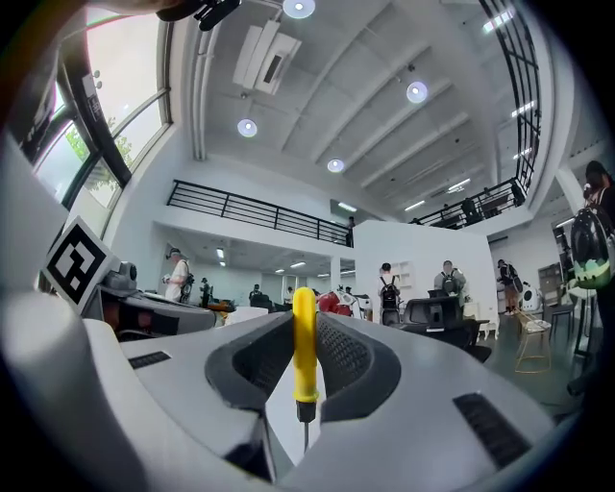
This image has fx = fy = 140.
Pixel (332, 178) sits 5.6 m from the camera.
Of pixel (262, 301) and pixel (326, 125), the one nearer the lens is pixel (262, 301).
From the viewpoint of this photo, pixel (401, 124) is 3.4 m away.
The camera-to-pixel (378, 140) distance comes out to 4.0 m.
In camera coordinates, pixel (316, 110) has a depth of 3.5 m.
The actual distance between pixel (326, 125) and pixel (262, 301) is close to 5.4 m.
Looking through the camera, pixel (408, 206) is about 6.4 m away.
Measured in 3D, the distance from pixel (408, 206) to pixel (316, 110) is 6.0 m.
